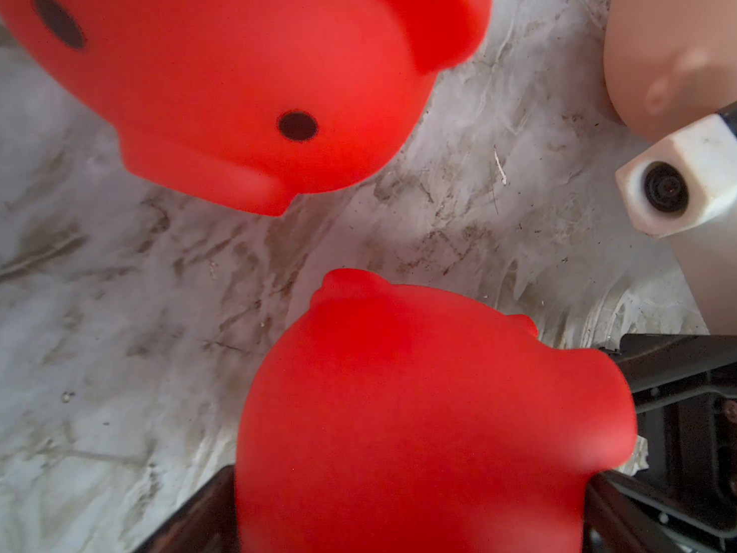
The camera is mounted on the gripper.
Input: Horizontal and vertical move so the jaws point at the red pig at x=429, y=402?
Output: Right 0.2 inches and up 1.3 inches.
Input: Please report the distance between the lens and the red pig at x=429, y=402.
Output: Around 2.9 inches.
